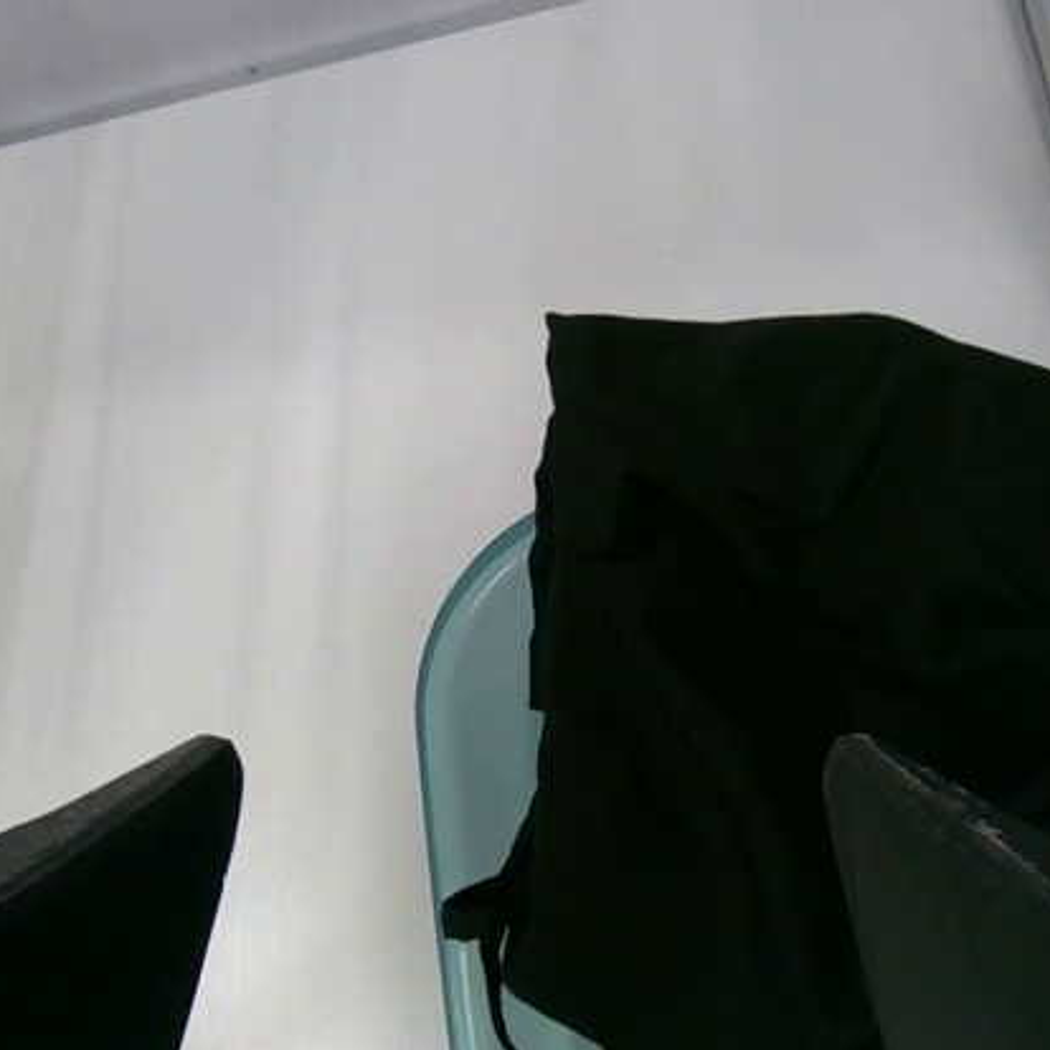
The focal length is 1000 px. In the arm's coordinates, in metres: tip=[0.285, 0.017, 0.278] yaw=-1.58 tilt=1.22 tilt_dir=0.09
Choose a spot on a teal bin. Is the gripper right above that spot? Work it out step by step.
Teal bin: pixel (480, 729)
Going straight down, the gripper lands at: (667, 848)
Offset right in the image ≈ -0.078 m
Offset up in the image ≈ 0.052 m
Image right, in the arm's axes = (cos(yaw), sin(yaw)) = (cos(-1.58), sin(-1.58)) = (-0.009, -1.000)
Image up, in the arm's axes = (-sin(yaw), cos(yaw)) = (1.000, -0.009)
Move = offset right * image right + offset up * image up = -0.078 * (-0.009, -1.000) + 0.052 * (1.000, -0.009) = (0.053, 0.078) m
Goal = tip + move = (0.285, 0.017) + (0.053, 0.078) = (0.338, 0.095) m
Distance to move = sqrt(0.053^2 + 0.078^2) = 0.094 m
Lined up (within 0.02 m)? 0.094 >= 0.02, so no
